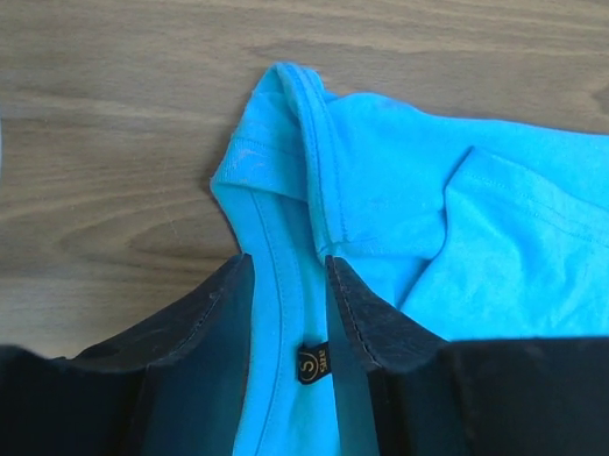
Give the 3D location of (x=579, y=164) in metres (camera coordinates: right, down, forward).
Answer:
(0.137, -0.032, 0.225)

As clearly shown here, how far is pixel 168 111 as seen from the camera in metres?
0.170

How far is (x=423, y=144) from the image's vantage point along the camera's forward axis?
192 millimetres

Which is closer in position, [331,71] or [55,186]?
[55,186]

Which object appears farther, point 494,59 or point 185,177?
point 494,59

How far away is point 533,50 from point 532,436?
0.797 feet

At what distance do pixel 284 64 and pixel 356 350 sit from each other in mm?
132

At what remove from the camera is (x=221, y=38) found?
174 mm

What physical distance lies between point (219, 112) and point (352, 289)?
0.100 meters

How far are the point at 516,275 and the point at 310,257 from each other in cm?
10.5

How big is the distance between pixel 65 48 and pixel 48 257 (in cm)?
7.4

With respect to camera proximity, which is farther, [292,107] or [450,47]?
[450,47]

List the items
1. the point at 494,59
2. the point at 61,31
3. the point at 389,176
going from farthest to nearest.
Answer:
the point at 494,59
the point at 389,176
the point at 61,31

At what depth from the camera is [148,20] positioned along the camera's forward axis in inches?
6.49

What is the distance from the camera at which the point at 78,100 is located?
6.30 inches

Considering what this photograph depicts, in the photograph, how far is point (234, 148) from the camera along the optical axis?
0.570ft

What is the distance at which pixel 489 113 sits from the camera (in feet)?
0.721

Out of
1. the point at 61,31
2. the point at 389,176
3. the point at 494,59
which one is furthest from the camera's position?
the point at 494,59

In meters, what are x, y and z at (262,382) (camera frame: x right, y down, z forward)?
(-0.017, 0.062, 0.185)

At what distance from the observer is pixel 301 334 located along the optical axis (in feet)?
0.618

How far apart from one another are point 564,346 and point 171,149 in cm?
15.9

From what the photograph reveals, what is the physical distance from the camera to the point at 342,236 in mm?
176

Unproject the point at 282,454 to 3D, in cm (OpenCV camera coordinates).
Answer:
(-0.9, 9.4, 19.1)
